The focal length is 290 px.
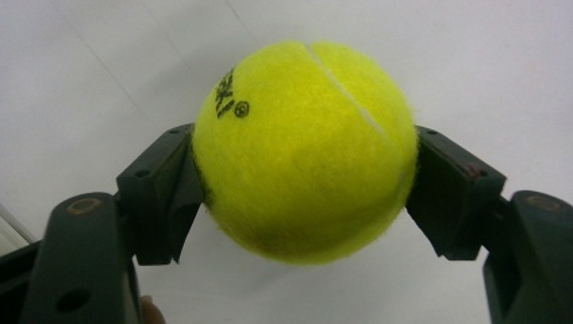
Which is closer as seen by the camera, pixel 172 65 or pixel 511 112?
pixel 172 65

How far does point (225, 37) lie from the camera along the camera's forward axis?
13.0cm

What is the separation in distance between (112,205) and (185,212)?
0.020m

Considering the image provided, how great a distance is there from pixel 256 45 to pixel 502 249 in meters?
0.117

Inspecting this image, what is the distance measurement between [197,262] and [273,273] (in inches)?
1.53

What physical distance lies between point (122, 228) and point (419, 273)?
15.5 centimetres

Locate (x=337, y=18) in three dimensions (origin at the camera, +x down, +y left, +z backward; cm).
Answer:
(-6.7, -2.4, -13.5)

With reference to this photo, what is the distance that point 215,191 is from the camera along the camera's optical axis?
3.12 inches

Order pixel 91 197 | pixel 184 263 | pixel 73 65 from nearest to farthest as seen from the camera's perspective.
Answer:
pixel 91 197 < pixel 73 65 < pixel 184 263

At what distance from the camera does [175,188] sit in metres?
0.082

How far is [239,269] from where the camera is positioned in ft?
0.489

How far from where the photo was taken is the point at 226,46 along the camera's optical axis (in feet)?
0.430

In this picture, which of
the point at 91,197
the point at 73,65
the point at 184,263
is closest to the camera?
the point at 91,197

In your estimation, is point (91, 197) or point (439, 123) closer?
point (91, 197)

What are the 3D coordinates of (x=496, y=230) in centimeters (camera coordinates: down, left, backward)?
(1.7, -5.3, -7.3)

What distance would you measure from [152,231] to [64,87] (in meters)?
0.094

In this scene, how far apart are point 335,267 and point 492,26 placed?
147 mm

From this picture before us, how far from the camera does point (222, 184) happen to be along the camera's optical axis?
76 mm

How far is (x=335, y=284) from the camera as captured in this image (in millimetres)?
157

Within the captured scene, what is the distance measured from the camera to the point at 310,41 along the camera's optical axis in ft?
0.444

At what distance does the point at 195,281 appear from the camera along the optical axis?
0.147 m

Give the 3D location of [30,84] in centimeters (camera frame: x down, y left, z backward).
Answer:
(-3.3, 10.8, -12.4)
